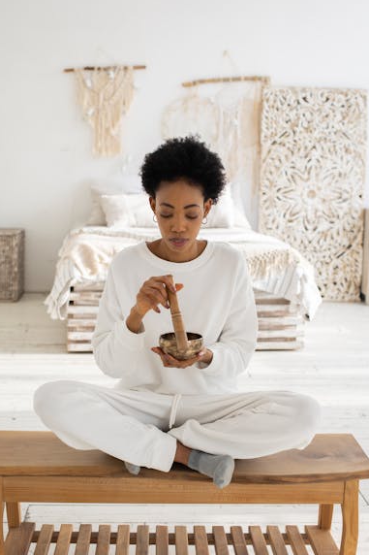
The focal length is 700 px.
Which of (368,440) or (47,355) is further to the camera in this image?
(47,355)

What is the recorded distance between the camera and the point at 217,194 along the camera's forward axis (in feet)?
6.05

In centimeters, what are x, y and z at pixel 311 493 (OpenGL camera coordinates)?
(28, -48, -156)

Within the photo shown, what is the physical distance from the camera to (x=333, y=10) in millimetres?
5299

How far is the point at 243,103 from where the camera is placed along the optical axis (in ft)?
17.6

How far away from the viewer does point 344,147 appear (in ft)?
17.6

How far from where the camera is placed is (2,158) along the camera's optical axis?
5292 millimetres

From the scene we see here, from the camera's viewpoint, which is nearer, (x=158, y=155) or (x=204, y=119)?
(x=158, y=155)

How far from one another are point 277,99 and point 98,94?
4.42 ft

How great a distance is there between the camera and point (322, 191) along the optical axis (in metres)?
5.38

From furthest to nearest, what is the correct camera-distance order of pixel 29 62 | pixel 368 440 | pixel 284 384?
pixel 29 62 > pixel 284 384 > pixel 368 440

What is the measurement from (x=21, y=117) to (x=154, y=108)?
1001 mm

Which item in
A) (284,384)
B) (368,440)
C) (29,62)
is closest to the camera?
(368,440)

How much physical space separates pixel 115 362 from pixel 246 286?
407 millimetres

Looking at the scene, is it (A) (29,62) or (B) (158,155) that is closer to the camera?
(B) (158,155)

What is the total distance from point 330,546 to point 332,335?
8.59ft

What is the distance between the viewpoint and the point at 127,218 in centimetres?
477

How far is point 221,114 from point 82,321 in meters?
2.31

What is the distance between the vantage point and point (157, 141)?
5379 millimetres

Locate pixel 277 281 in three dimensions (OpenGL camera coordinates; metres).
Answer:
(0.51, -0.02, -3.86)

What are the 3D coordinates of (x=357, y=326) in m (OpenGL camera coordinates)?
(1.12, -0.32, -4.57)

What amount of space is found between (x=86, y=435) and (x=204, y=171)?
0.70 meters

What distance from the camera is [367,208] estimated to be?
5467 mm
